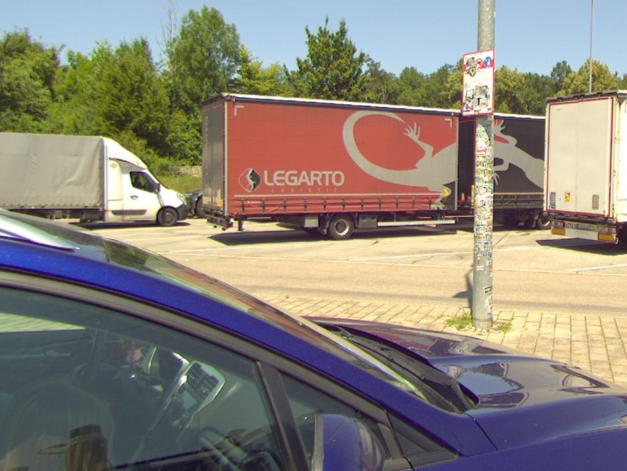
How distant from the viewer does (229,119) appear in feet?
57.9

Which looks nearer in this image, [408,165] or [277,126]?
[277,126]

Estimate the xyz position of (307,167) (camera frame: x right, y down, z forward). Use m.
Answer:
(-0.13, -1.92, 18.63)

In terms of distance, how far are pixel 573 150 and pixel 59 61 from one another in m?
42.7

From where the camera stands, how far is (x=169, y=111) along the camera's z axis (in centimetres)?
4008

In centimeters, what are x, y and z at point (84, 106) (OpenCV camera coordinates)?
(-1373, -755, 4052)

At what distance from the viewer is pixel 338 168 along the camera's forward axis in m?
19.0

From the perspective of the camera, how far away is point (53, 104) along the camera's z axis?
4254cm

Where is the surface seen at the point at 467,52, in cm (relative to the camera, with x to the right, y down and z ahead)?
(161, -183, 641)

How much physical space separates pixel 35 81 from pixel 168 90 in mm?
8159

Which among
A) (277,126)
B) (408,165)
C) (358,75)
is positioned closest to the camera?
(277,126)

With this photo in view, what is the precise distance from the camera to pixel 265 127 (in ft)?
59.2

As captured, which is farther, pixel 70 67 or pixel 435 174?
pixel 70 67

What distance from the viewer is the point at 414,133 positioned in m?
19.9

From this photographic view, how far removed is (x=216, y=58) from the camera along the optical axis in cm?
4147

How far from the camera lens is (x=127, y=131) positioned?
113 ft

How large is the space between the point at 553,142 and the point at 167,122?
2767cm

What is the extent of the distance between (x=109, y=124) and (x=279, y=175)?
23276 mm

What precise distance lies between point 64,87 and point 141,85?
28.7 ft

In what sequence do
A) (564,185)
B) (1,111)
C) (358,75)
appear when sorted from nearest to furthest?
(564,185)
(1,111)
(358,75)

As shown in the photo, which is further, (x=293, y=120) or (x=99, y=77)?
(x=99, y=77)

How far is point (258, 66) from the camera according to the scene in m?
43.4

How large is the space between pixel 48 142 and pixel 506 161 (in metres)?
15.6
